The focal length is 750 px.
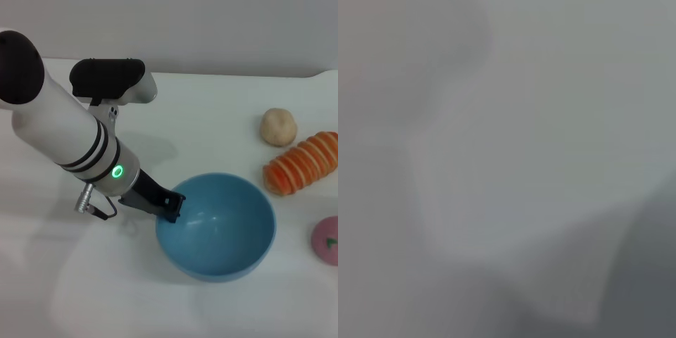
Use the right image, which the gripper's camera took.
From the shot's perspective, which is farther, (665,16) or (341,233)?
(665,16)

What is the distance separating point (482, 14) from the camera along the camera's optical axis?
0.780 feet

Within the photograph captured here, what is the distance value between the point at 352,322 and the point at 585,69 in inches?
4.14

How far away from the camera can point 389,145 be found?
0.220m

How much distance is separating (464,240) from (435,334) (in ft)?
0.088

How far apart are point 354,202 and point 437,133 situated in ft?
0.103

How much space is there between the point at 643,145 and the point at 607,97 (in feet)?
0.065

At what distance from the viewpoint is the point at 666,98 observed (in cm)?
25.1

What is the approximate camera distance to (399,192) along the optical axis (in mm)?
218

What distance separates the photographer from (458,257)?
0.218 m

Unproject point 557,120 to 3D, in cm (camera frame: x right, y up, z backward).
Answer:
(1.6, 1.5, -23.7)

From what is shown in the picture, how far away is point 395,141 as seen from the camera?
8.68 inches

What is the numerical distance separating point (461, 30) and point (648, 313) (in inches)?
4.12

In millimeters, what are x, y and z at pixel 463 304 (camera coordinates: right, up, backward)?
(-12, -38, -216)

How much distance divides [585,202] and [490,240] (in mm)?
33

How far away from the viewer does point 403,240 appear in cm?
21.5

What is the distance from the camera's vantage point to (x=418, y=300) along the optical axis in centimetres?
21.2

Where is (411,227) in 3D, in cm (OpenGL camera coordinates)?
(-2.7, -1.6, -21.6)

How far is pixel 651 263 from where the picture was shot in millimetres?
235
